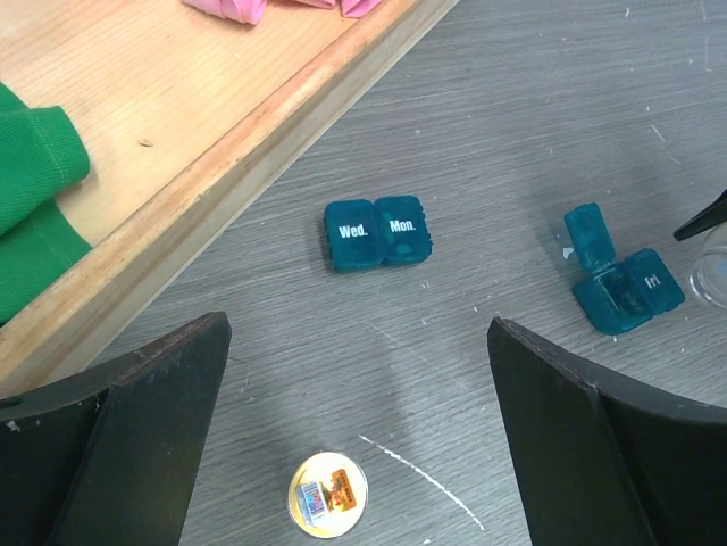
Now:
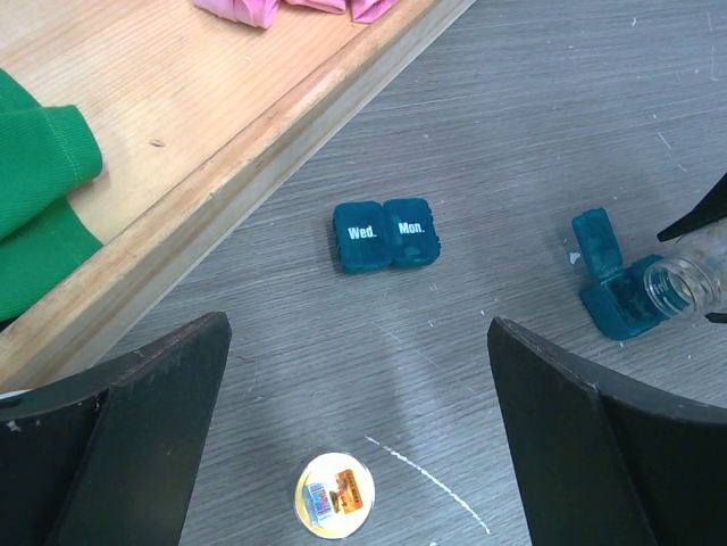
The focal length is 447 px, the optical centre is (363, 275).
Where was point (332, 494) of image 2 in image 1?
[325, 493]
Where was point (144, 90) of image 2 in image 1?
[132, 89]
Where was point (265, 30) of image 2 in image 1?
[253, 26]
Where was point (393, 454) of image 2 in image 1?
[387, 452]
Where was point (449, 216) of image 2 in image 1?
[441, 213]
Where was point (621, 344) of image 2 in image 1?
[615, 338]
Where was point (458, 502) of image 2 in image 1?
[452, 499]
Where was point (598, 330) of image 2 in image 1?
[591, 325]
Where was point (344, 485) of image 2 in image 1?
[338, 484]
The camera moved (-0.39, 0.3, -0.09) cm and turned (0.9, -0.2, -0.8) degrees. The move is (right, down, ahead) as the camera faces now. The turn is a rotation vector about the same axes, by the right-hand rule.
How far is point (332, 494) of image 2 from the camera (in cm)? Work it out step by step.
Match in image 1: (325, 493)
Lens distortion: small
Corrected for the turn = (325, 493) rotated by (-0.9, 0.2, 0.8) degrees = (323, 501)
Disparity in x = 323 - 332 = -9 px, too small to triangulate
Depth by eye ≈ 20.6 cm
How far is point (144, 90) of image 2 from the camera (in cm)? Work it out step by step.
Match in image 1: (132, 89)
Lens distortion: small
Corrected for the turn = (132, 89) rotated by (-0.9, 0.2, 0.8) degrees = (138, 94)
Disparity in x = 138 - 144 = -6 px, too small to triangulate
Depth by eye ≈ 27.8 cm
